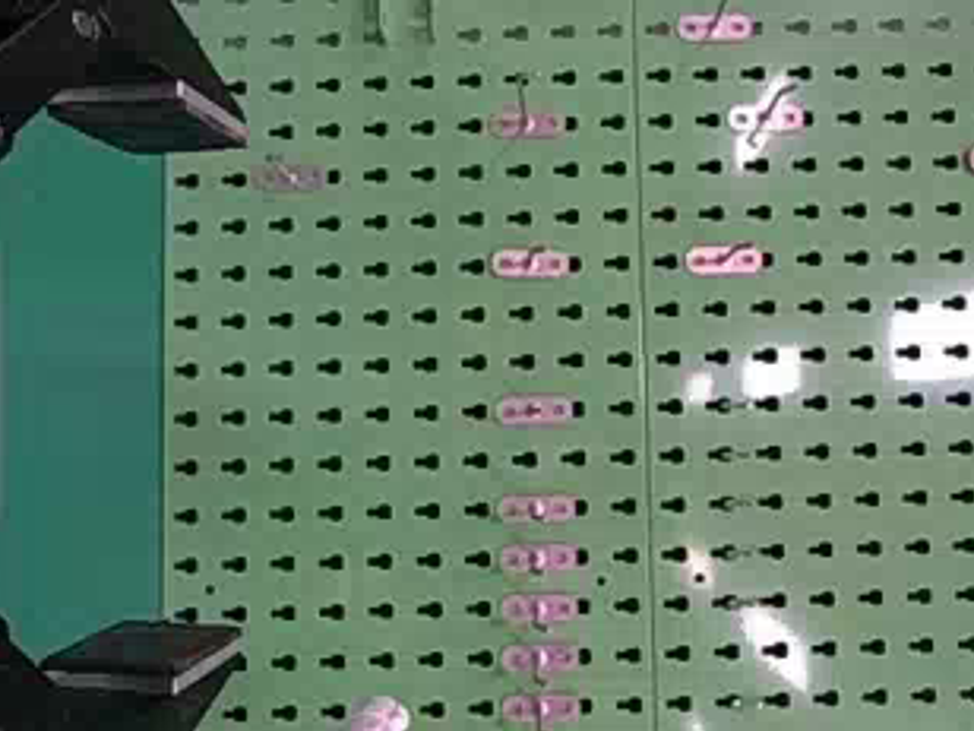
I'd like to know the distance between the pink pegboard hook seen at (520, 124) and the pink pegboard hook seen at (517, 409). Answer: 0.298 metres.
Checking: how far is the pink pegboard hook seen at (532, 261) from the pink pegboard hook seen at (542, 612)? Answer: 0.357 metres.
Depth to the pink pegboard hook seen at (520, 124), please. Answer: 0.714 metres.
